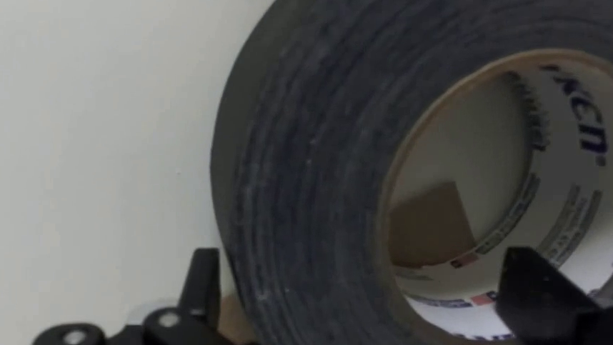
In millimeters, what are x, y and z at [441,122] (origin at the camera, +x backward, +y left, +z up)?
(-192, -47, 17)

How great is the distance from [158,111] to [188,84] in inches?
0.51

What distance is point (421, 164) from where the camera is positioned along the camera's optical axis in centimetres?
19.3

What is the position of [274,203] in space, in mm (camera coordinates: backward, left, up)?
(-123, 8, -7)

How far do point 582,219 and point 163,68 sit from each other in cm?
14.3

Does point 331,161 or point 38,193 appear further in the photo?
point 38,193

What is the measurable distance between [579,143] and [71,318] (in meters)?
0.182

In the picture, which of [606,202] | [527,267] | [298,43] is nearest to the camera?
[298,43]

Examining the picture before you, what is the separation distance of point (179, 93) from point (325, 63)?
0.070 m

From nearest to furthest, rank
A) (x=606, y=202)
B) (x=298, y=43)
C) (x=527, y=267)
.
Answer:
(x=298, y=43), (x=527, y=267), (x=606, y=202)

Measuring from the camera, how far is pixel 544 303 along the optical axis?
0.458ft

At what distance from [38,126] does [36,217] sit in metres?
0.031

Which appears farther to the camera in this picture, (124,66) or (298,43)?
(124,66)

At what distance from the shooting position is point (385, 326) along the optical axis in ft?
0.465

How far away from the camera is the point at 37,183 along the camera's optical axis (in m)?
0.166

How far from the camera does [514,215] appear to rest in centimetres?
20.1

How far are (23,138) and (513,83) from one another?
167 mm

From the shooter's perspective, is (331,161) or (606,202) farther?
(606,202)

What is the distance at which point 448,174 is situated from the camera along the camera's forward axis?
197 mm

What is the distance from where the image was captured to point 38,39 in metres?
0.157

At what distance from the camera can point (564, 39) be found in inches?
5.37

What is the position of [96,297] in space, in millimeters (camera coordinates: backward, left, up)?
(-178, 75, -44)

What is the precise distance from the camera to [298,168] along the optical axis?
123mm
